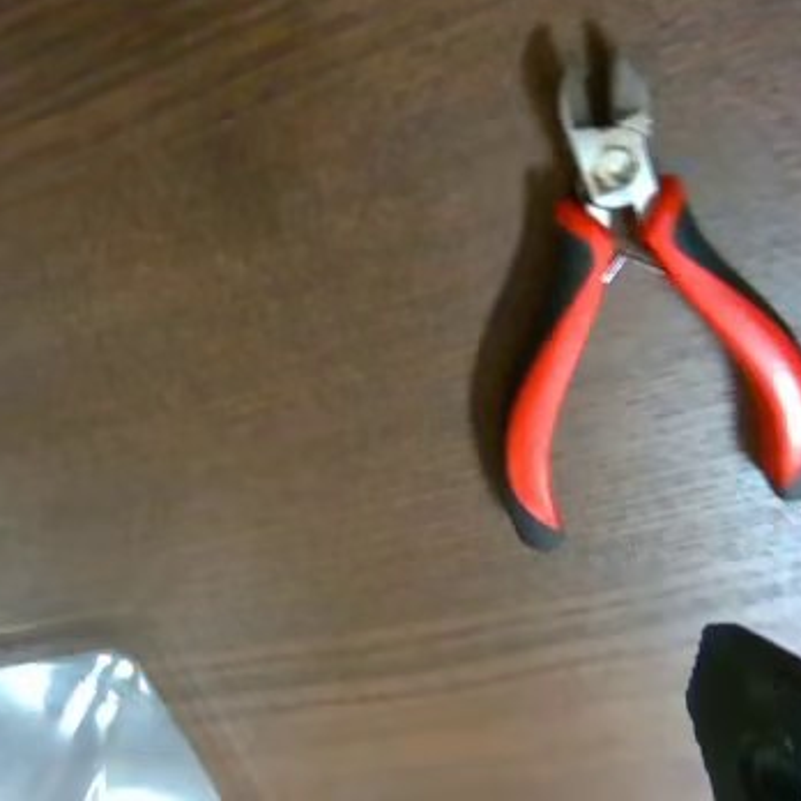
What is the fingertip distance to the orange-and-black pliers?
About 10.6 cm

